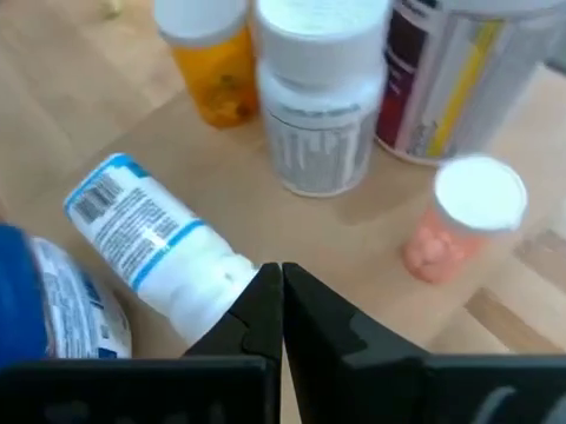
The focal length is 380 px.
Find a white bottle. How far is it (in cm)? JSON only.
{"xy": [321, 35], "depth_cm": 11.6}
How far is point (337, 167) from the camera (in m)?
0.169
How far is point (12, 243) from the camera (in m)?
0.116
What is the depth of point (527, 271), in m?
0.207
